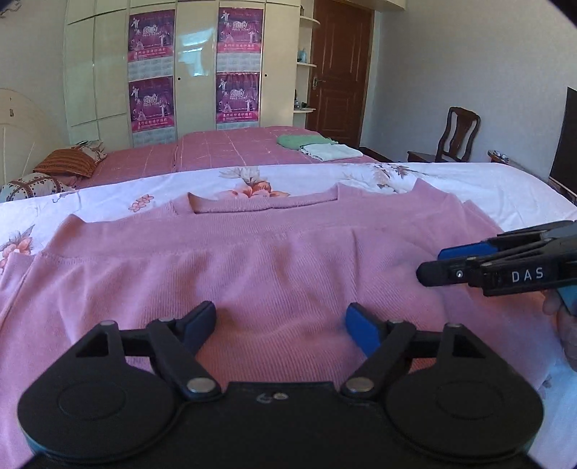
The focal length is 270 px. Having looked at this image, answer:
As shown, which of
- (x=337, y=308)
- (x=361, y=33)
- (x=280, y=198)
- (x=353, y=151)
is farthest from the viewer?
(x=361, y=33)

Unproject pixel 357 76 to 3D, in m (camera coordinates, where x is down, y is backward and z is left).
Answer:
(-2.117, -2.802, -0.940)

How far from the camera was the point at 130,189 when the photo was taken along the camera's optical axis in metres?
0.302

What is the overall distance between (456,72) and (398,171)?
2526mm

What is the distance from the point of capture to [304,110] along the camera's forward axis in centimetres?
257.9

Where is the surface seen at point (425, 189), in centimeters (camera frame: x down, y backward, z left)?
(-7.6, -32.0, -19.1)

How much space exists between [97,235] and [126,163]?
1.416 m

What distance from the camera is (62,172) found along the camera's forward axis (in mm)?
1053

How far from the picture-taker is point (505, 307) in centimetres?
16.5

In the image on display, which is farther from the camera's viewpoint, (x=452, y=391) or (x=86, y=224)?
(x=86, y=224)

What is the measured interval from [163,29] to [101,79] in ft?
2.163

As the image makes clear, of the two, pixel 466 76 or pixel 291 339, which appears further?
pixel 466 76

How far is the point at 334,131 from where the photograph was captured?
10.276ft

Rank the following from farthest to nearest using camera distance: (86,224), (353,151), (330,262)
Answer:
(353,151), (86,224), (330,262)

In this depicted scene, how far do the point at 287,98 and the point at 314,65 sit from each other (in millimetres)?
611

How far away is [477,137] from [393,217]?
245.6 centimetres

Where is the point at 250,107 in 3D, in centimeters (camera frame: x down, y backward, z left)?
(-124.8, -220.1, 29.5)

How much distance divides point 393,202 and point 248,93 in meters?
2.285

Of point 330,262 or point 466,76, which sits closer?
point 330,262

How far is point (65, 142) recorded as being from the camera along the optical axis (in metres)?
1.562

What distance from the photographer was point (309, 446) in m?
0.043

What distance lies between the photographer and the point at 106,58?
1436 mm

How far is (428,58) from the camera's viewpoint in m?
1.994
